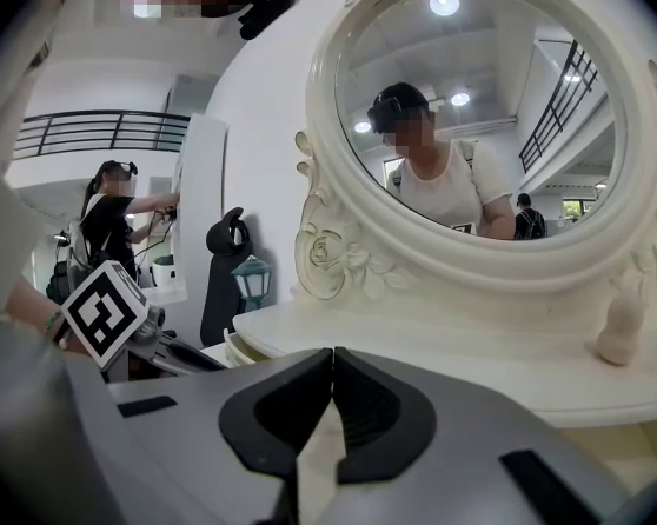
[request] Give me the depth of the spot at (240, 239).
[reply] About 0.731 metres from the camera.
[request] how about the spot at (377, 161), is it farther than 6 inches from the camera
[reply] Yes
